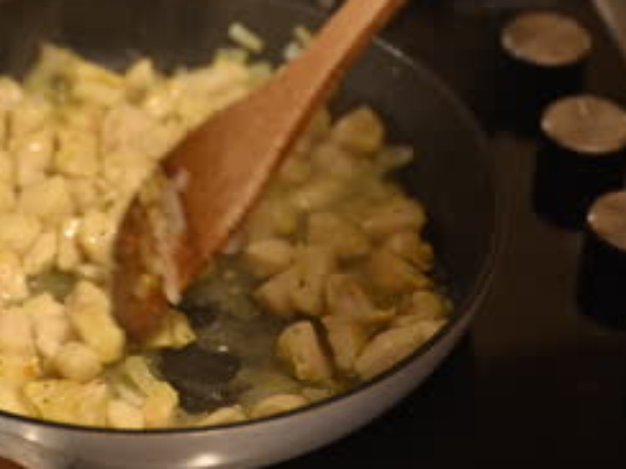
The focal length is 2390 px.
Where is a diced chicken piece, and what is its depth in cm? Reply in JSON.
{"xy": [393, 347], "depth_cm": 87.4}
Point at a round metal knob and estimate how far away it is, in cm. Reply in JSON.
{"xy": [581, 157], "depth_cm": 95.3}
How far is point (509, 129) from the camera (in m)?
1.00
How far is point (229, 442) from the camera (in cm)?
80.3
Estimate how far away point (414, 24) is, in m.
1.06
